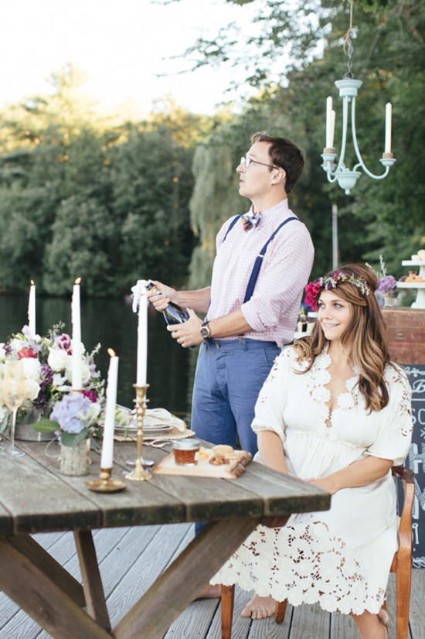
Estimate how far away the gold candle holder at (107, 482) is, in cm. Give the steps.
Edge pixels: (86, 485), (125, 485)
Actual size ≈ 8.1 cm
Size in pixels = 125 - 86 = 39 px
Focal length ≈ 700 px
Distance = focal length × actual size / size in pixels = 700 × 8.1 / 39 = 145.4 cm
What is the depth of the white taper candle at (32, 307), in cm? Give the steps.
Edge pixels: (31, 279), (31, 335)
Actual size ≈ 16.2 cm
Size in pixels = 335 - 279 = 56 px
Distance = focal length × actual size / size in pixels = 700 × 16.2 / 56 = 202.5 cm
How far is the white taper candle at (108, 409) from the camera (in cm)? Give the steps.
Edge pixels: (113, 351), (106, 469)
Actual size ≈ 23.8 cm
Size in pixels = √((113 - 106)² + (469 - 351)²) = 118 px
Distance = focal length × actual size / size in pixels = 700 × 23.8 / 118 = 141.2 cm
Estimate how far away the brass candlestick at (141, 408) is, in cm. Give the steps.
Edge pixels: (138, 384), (138, 481)
Actual size ≈ 20.7 cm
Size in pixels = 481 - 384 = 97 px
Distance = focal length × actual size / size in pixels = 700 × 20.7 / 97 = 149.4 cm
